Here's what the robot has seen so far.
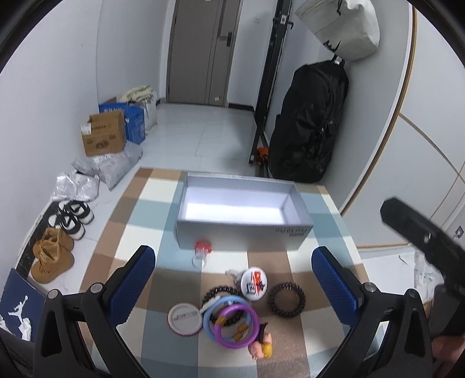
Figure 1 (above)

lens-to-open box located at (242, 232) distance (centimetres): 23
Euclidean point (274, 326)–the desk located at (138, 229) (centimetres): 24
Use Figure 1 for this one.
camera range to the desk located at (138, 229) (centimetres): 25
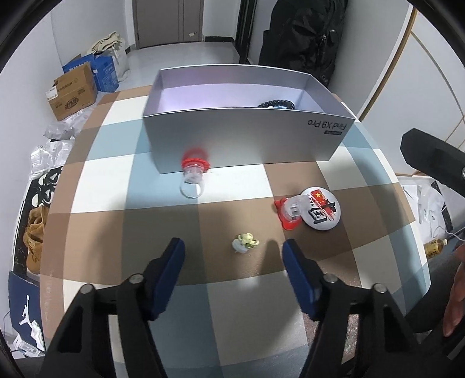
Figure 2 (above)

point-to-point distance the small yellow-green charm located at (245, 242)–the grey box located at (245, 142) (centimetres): 8
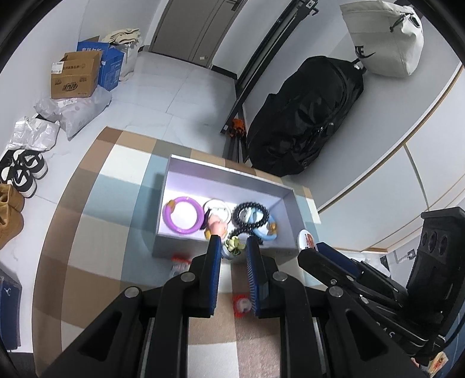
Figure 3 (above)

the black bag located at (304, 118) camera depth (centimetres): 43
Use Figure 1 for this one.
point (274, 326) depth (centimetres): 17
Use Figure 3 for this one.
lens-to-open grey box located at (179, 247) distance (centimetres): 16
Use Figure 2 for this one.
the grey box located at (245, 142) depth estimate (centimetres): 15
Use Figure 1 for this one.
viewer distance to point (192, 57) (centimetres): 188
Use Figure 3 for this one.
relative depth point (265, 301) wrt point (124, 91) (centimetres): -92
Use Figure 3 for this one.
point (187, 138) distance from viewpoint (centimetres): 98
